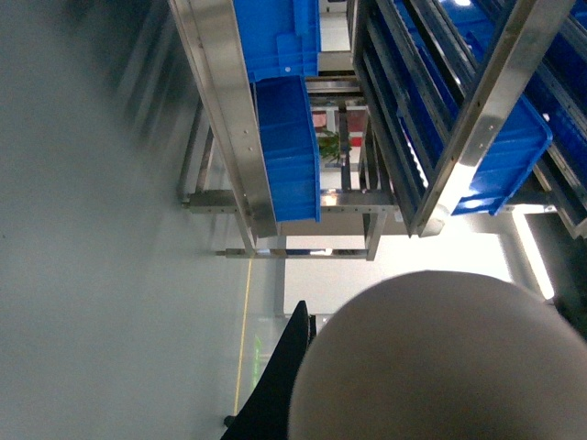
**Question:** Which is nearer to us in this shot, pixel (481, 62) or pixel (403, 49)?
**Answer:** Comparing how far pixel (481, 62) and pixel (403, 49) are from the camera, the nearer is pixel (481, 62).

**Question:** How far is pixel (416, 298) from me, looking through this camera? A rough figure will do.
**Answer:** Pixel (416, 298) is at a depth of 9 centimetres.

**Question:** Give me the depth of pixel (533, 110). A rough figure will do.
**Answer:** Measured from the camera, pixel (533, 110) is 94 centimetres away.

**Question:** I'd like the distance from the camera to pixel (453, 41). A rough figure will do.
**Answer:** The depth of pixel (453, 41) is 95 centimetres.

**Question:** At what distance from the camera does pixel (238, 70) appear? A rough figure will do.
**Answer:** In this image, the depth of pixel (238, 70) is roughly 70 centimetres.

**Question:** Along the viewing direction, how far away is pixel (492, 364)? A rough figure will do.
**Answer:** The camera sees pixel (492, 364) at a depth of 8 centimetres.

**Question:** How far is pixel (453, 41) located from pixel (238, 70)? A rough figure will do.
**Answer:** distance from pixel (453, 41) to pixel (238, 70) is roughly 60 centimetres

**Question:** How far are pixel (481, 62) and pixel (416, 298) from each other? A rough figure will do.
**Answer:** Going straight from pixel (481, 62) to pixel (416, 298) covers 80 centimetres.

